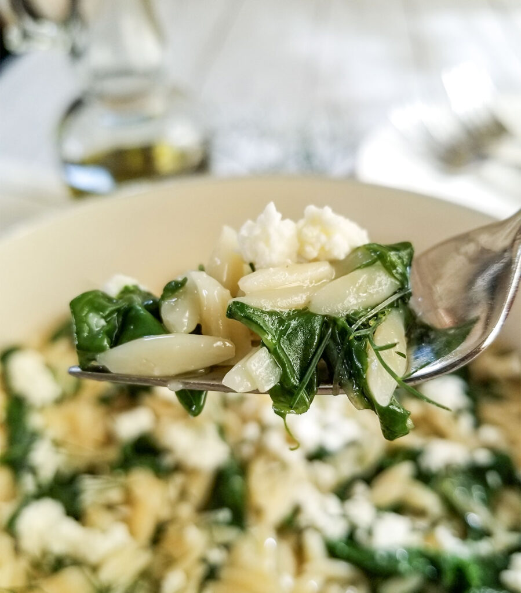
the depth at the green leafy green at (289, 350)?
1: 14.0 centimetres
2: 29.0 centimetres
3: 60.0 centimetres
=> 1
